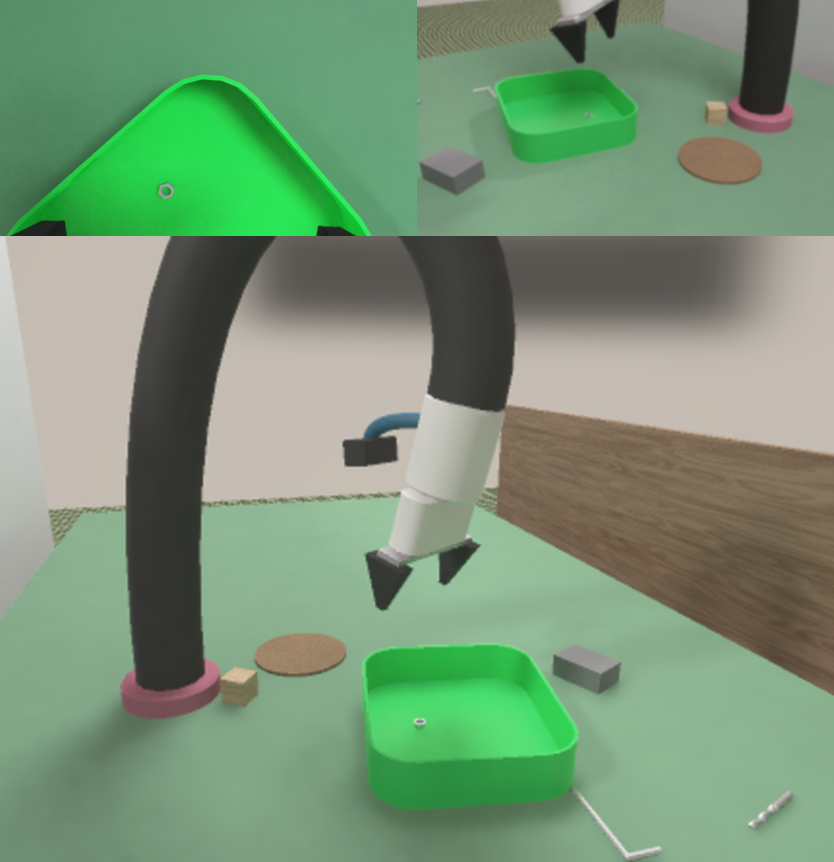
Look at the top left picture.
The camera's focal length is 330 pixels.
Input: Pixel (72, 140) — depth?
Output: 22.8 cm
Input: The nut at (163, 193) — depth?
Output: 22.5 cm
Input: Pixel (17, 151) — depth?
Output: 22.9 cm
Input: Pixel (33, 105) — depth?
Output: 22.5 cm
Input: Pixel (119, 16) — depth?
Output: 21.7 cm
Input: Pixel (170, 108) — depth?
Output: 22.1 cm
